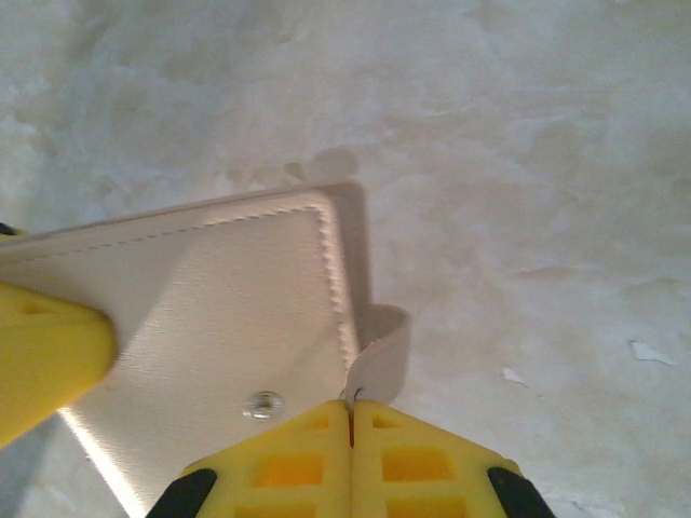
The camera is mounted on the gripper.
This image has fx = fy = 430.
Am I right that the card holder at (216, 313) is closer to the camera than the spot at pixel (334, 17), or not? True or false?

True

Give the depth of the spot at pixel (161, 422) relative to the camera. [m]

0.105 m

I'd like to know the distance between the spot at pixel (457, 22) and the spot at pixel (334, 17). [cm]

6.2 cm

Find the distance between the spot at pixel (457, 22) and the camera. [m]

0.192 m

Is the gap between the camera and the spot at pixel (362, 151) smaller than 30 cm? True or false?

True

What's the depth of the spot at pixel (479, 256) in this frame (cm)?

19.0 cm

